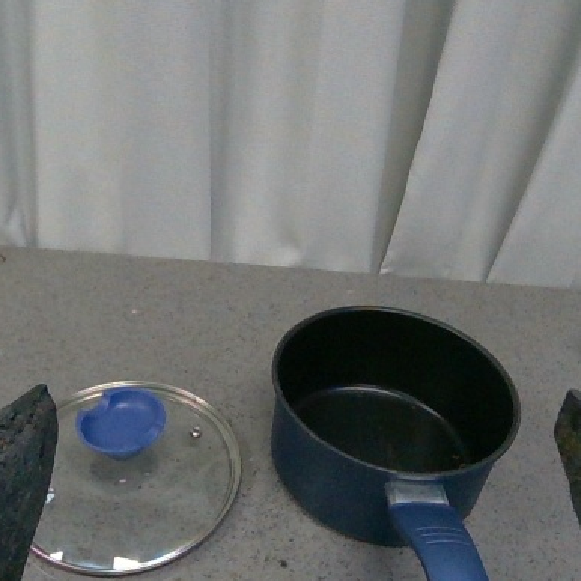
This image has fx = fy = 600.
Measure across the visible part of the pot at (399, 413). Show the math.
Physical size ≈ 13.6 cm
Edges: (279, 475), (486, 479)
Size in pixels = √((486 − 279)² + (479 − 475)²) = 207 px
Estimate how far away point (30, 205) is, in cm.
69.4
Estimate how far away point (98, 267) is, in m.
0.681
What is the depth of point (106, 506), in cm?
41.4
